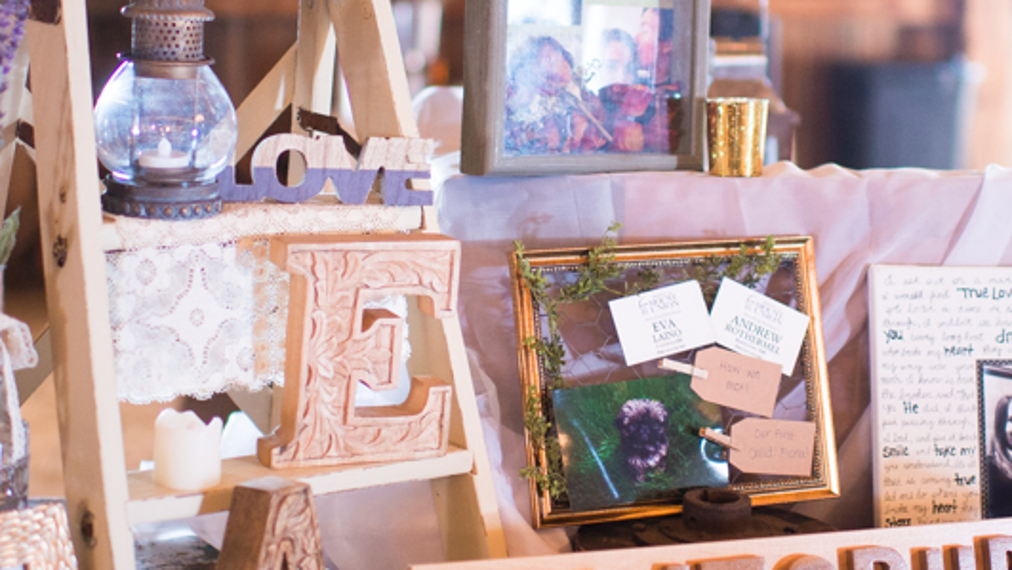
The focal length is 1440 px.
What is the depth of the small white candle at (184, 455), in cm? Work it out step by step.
Edges: (187, 410), (187, 492)
Real size ≈ 7.7 cm
Size in the image = 492 − 410 = 82 px
Distance = focal length × real size / size in the image = 1440 × 7.7 / 82 = 135.2 cm
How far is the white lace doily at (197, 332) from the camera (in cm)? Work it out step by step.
Edges: (110, 322), (286, 322)
Real size ≈ 17.3 cm
Size in the image = 286 − 110 = 176 px
Distance = focal length × real size / size in the image = 1440 × 17.3 / 176 = 141.5 cm
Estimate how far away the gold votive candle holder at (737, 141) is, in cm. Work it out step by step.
Edges: (737, 97), (737, 176)
Real size ≈ 9.6 cm
Size in the image = 176 − 97 = 79 px
Distance = focal length × real size / size in the image = 1440 × 9.6 / 79 = 175.0 cm
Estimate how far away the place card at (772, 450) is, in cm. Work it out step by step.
Edges: (731, 444), (814, 449)
Real size ≈ 9.6 cm
Size in the image = √((814 − 731)² + (449 − 444)²) = 83 px
Distance = focal length × real size / size in the image = 1440 × 9.6 / 83 = 166.6 cm
